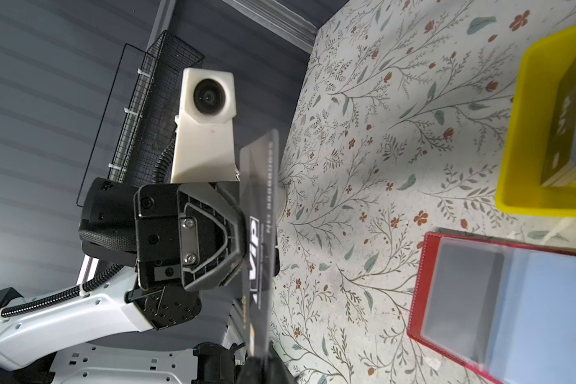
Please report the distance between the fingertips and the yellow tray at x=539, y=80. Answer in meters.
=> 0.28 m
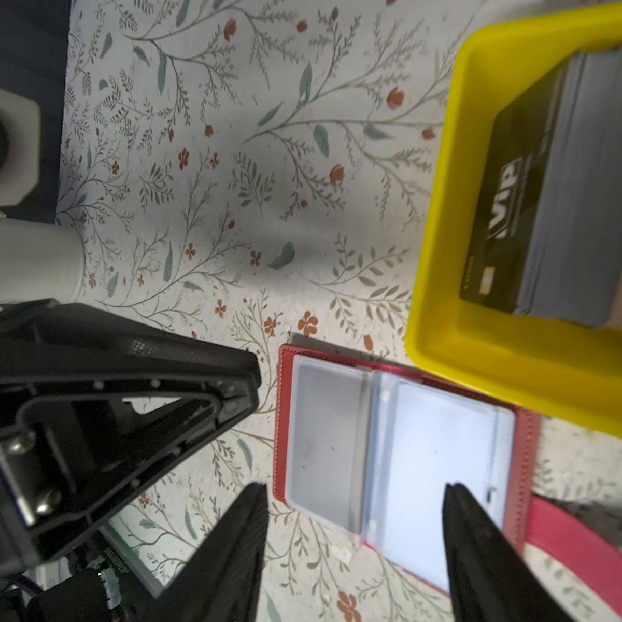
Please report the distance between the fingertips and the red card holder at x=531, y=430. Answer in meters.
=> 0.10 m
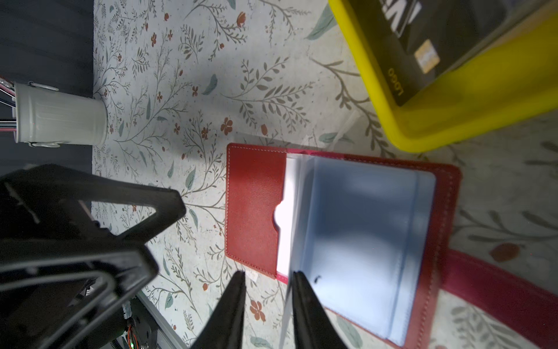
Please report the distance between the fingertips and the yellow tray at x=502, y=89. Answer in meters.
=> 0.14 m
